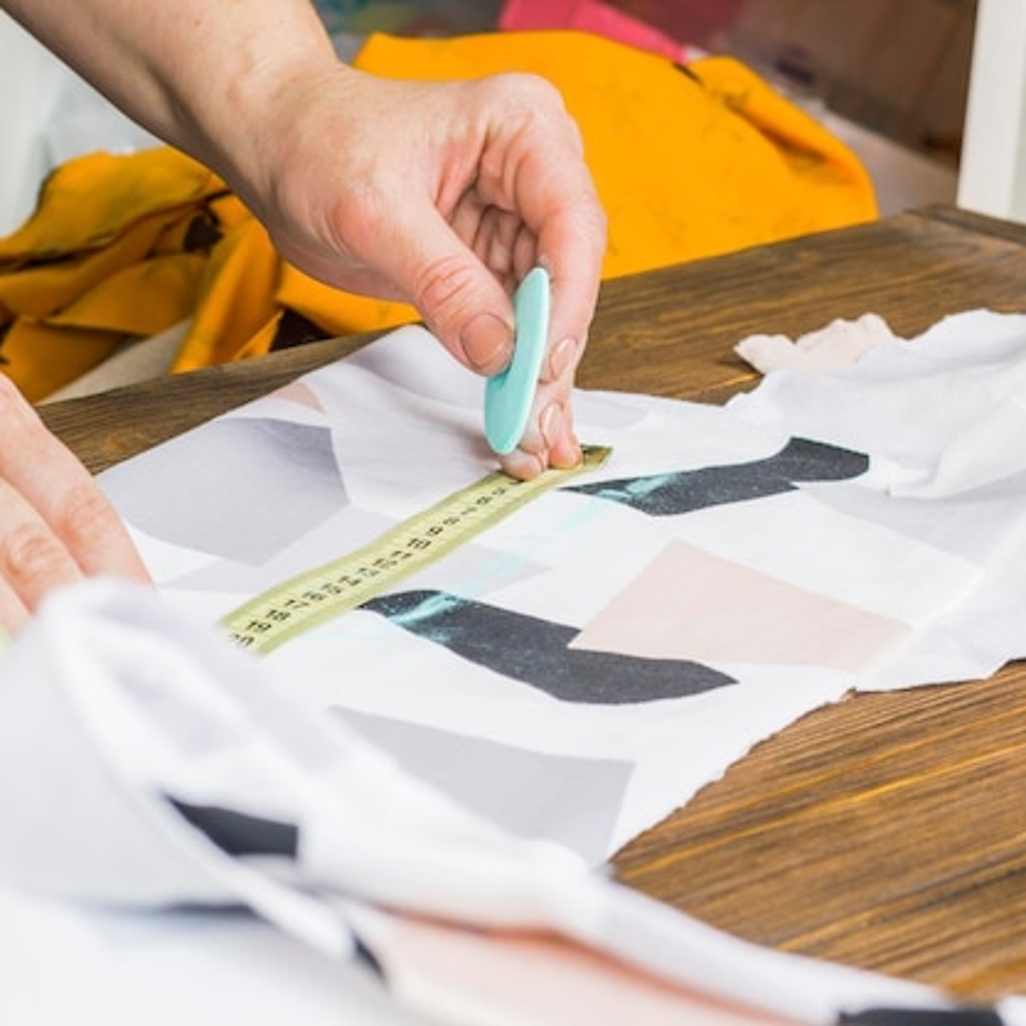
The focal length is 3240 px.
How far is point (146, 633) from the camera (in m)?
0.668
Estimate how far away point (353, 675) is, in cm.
84.4
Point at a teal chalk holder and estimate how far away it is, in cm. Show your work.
Pixel: (520, 367)
Edges: (498, 451), (542, 269)
Size in pixels = sqrt((542 - 498)^2 + (451 - 269)^2) = 187 px
Physical size ≈ 5.7 cm
Depth = focal length * physical size / size in pixels = 3240 * 5.7 / 187 = 98.8 cm
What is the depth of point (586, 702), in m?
0.838
